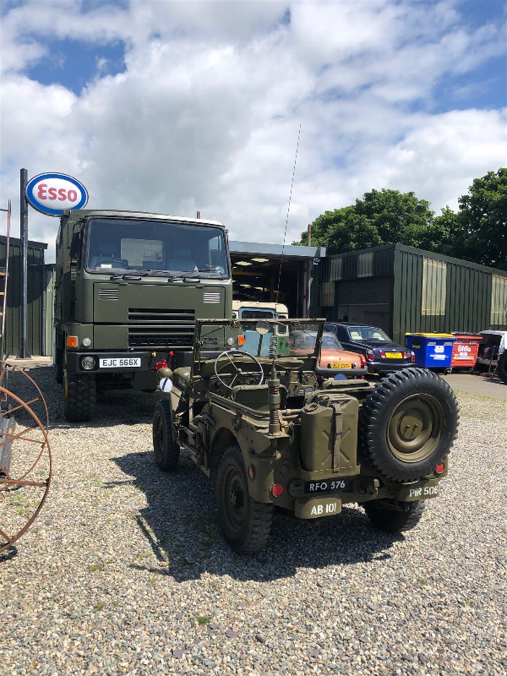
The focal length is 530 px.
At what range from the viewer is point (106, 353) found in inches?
289

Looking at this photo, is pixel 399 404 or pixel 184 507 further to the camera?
pixel 184 507

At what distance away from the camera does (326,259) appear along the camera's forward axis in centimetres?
2266

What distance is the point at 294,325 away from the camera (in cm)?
549

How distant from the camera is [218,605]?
3176 mm

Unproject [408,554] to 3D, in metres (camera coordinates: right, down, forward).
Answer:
(1.15, 1.60, 3.95)

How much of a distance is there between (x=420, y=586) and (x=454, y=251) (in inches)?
1160

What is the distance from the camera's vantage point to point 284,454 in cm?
353

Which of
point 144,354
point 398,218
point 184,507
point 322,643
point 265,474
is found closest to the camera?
point 322,643

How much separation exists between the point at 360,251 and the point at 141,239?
14.1 metres

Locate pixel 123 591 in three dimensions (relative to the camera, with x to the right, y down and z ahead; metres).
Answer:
(-0.80, 1.56, 3.29)

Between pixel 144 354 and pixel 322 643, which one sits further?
pixel 144 354

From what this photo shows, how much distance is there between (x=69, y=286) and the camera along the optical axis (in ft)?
25.9

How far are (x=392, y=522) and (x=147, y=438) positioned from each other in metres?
3.87

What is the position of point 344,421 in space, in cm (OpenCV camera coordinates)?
(60, 55, 354)

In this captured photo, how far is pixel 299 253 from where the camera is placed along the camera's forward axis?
2159 centimetres

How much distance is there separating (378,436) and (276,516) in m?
1.44

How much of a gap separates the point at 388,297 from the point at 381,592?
54.4 feet

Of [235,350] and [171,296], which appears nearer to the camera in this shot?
[235,350]

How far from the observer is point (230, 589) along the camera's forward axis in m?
3.37

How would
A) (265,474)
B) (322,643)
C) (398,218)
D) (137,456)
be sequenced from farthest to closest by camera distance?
(398,218) > (137,456) > (265,474) > (322,643)

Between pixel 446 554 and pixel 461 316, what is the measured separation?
57.6 ft

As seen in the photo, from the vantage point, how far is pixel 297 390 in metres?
4.91
